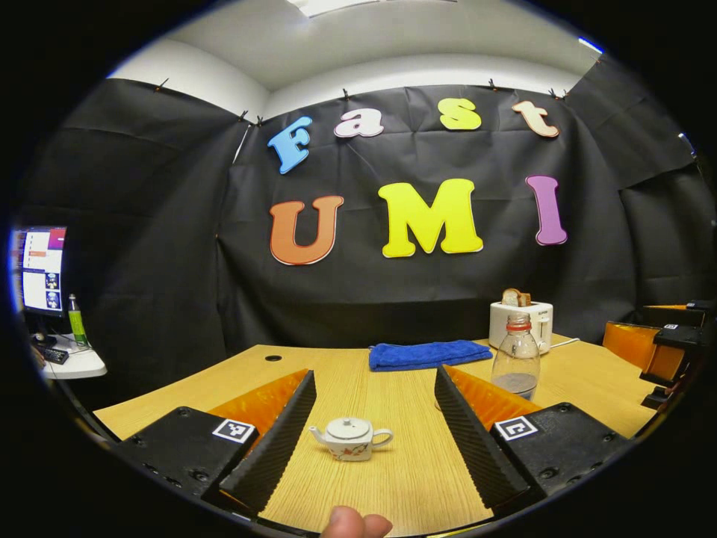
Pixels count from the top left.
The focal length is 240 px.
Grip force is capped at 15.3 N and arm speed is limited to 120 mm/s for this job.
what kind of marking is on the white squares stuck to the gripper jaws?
black square fiducial-style marker pattern
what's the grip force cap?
15.3 N
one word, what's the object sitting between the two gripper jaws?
Teapot
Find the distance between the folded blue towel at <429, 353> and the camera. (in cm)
60.2
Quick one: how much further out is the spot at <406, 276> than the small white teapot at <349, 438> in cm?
57.1
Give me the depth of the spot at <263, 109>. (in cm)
115.7
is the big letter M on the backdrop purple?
No, the M on the backdrop is yellow.
